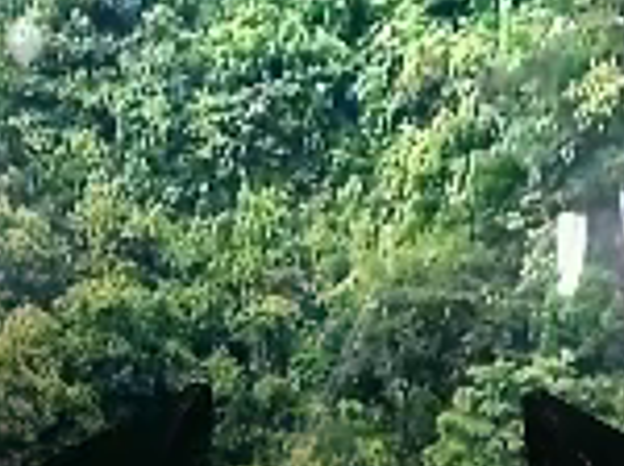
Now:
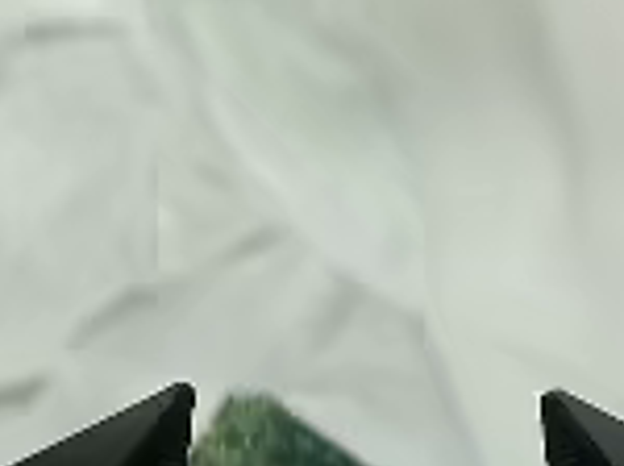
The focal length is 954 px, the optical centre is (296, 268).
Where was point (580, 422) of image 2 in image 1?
on the gripper
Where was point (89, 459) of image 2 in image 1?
on the gripper
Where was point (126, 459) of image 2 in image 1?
on the gripper
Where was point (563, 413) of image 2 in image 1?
on the gripper
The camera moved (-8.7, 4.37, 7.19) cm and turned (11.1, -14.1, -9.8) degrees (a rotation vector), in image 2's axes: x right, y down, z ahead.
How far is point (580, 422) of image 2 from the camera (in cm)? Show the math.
Match in image 1: it moves with the camera, so can't triangulate
Estimated depth ≈ 14.6 cm
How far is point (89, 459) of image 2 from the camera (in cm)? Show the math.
Match in image 1: it moves with the camera, so can't triangulate
Estimated depth ≈ 12.8 cm
